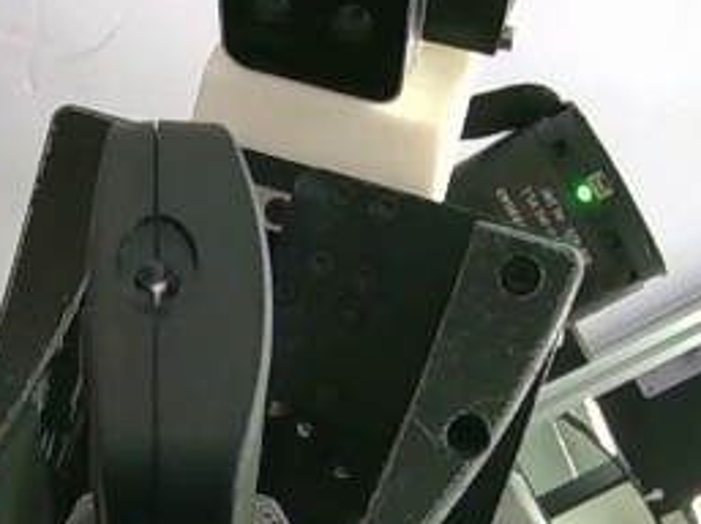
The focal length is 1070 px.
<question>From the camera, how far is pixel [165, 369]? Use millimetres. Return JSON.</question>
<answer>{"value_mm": 74}</answer>
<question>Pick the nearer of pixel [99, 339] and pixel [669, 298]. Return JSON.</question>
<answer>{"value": "pixel [99, 339]"}</answer>
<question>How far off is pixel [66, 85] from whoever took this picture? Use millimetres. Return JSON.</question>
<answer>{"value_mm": 736}</answer>
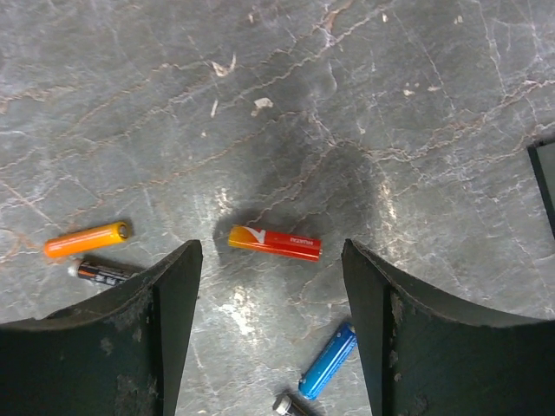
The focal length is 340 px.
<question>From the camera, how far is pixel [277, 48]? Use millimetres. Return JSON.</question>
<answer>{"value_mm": 151}</answer>
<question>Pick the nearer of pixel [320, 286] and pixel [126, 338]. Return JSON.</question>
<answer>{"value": "pixel [126, 338]"}</answer>
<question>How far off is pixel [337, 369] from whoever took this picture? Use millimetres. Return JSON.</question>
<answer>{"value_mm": 172}</answer>
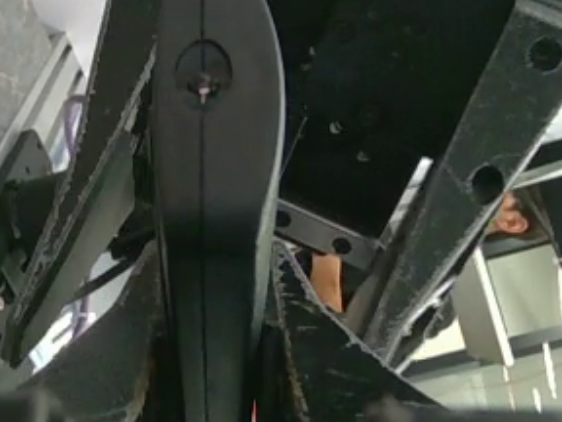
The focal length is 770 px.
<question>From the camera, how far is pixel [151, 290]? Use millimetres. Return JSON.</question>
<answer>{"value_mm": 113}</answer>
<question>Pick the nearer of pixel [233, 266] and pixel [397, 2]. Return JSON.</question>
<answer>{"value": "pixel [233, 266]"}</answer>
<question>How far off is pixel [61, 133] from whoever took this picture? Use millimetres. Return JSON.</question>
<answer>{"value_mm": 676}</answer>
